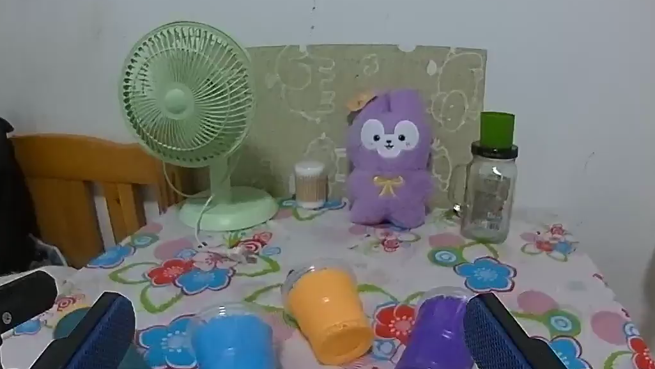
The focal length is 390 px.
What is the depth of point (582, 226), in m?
0.61
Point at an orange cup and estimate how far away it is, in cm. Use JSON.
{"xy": [321, 292], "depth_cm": 33.9}
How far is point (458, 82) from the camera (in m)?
0.62
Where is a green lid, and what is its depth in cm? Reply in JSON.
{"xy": [495, 125], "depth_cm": 49.5}
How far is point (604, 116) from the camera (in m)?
0.55
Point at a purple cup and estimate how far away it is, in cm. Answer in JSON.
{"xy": [435, 361], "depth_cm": 25.4}
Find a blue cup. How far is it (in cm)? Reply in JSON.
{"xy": [232, 341], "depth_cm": 27.4}
